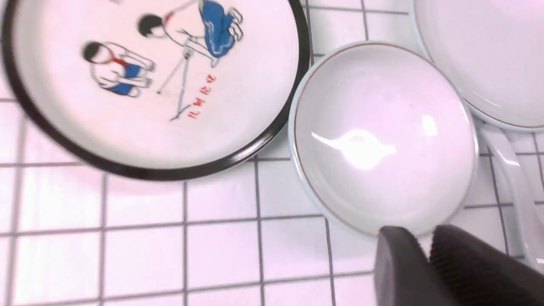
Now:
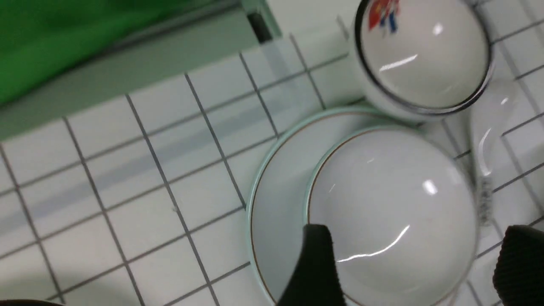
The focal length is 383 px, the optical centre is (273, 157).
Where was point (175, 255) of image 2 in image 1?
out of view
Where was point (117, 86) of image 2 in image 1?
out of view
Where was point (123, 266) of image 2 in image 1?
out of view
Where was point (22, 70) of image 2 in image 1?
out of view
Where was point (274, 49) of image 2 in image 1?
out of view
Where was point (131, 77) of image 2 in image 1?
out of view
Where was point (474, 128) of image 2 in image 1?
out of view
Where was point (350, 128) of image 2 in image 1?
out of view
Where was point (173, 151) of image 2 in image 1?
out of view
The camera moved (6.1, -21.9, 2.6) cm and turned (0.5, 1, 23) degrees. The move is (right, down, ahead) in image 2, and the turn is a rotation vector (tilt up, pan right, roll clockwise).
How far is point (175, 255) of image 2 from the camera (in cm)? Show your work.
Match in image 1: out of view, so can't triangulate
Depth by eye ≈ 28.3 cm
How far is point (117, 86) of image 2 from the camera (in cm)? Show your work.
Match in image 1: out of view, so can't triangulate
Depth by eye ≈ 30.1 cm
